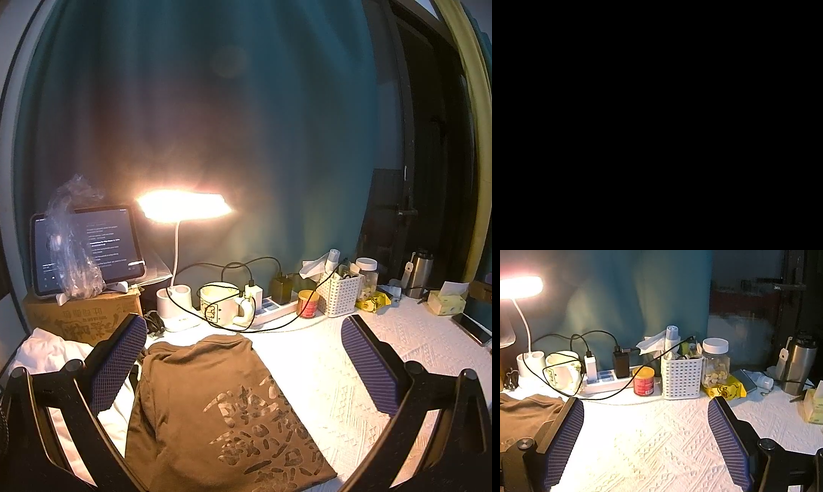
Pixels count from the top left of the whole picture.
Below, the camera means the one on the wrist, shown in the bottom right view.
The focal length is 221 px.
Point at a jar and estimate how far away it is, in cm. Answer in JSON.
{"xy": [716, 363], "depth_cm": 51.2}
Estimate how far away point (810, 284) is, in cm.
52.3
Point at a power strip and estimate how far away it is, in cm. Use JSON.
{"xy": [609, 382], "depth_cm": 57.9}
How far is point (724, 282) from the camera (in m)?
0.610
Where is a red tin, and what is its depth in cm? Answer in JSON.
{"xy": [643, 381], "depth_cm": 54.7}
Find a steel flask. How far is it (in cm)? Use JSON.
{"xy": [797, 365], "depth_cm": 47.7}
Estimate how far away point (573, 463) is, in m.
0.353
